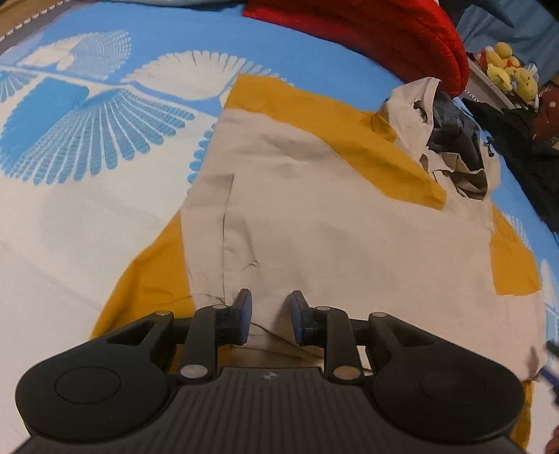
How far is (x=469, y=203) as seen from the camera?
11.74 inches

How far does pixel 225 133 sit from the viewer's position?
0.22 m

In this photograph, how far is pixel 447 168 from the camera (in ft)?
1.05

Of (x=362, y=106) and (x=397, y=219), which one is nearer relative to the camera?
(x=397, y=219)

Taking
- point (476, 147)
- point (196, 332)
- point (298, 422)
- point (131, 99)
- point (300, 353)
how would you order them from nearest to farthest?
point (298, 422) → point (196, 332) → point (300, 353) → point (131, 99) → point (476, 147)

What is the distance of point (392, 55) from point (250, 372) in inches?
26.36

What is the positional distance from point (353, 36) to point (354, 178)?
0.47m

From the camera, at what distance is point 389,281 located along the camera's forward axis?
185mm

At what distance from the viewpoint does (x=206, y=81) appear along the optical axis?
28.0 centimetres

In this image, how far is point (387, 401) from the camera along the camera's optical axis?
46mm

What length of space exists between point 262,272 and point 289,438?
125 millimetres

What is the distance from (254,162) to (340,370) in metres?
0.17

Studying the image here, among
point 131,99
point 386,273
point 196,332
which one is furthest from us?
point 131,99

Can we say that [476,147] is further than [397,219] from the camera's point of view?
Yes

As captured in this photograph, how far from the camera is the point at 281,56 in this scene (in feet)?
1.21

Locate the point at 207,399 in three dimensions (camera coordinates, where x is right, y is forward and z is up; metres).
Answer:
(-0.015, 0.049, -0.038)

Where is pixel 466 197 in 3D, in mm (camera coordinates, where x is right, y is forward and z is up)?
(301, 318, 57)

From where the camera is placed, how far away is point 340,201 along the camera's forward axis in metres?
0.20

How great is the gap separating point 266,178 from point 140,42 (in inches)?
14.07

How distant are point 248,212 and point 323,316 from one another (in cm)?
9.4

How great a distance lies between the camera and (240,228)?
170 mm

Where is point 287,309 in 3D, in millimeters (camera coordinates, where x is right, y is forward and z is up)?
(9, 156, -47)

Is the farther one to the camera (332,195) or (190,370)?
(332,195)
